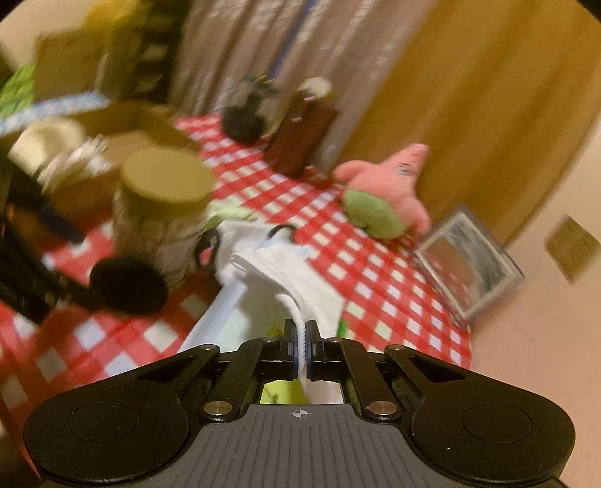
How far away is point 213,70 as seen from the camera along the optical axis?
5.266 ft

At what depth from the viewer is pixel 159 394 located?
62mm

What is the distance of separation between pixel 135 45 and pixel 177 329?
7.306ft

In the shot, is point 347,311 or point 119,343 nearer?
point 119,343

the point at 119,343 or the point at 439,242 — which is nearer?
the point at 119,343

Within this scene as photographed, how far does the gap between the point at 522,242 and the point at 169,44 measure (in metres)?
2.58

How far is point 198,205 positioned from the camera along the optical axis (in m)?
0.23

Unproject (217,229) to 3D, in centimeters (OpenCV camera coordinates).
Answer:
(-9.9, -3.6, 32.8)

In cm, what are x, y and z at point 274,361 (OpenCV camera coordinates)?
(-0.9, 3.7, 9.7)

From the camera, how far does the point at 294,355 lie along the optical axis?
4.03 inches

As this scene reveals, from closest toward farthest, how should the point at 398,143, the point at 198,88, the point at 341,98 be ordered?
the point at 398,143 < the point at 341,98 < the point at 198,88

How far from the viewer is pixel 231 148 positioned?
62.2cm

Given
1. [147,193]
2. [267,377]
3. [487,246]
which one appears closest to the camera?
[267,377]

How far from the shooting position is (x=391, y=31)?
1.11 metres

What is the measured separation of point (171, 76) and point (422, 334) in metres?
2.50

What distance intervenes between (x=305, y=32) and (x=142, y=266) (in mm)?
1713

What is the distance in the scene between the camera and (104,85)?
4.470ft

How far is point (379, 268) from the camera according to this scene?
1.734 feet

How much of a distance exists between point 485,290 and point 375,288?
0.817 ft

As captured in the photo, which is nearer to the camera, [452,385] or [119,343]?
[452,385]

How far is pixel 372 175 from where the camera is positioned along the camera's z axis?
22.48 inches

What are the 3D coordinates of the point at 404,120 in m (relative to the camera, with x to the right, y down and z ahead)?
(0.258, -0.344, 0.602)

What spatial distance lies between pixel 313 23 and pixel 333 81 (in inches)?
16.67
